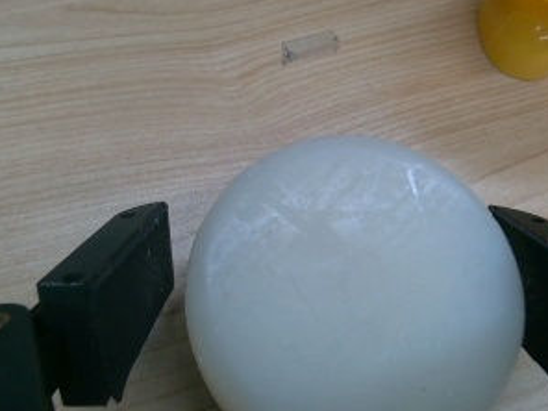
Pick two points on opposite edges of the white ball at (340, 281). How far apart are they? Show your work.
Real size ~ 5.8 cm
Endpoints: (187, 281), (519, 281)
Size in the image = 519 - 187 = 332 px
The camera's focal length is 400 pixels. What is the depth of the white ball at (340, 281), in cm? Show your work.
Depth = focal length * real size / size in the image = 400 * 5.8 / 332 = 7.0 cm
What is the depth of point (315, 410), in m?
0.066
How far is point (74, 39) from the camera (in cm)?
13.9
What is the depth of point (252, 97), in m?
0.132
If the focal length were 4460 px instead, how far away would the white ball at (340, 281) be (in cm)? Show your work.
Depth = focal length * real size / size in the image = 4460 * 5.8 / 332 = 77.9 cm
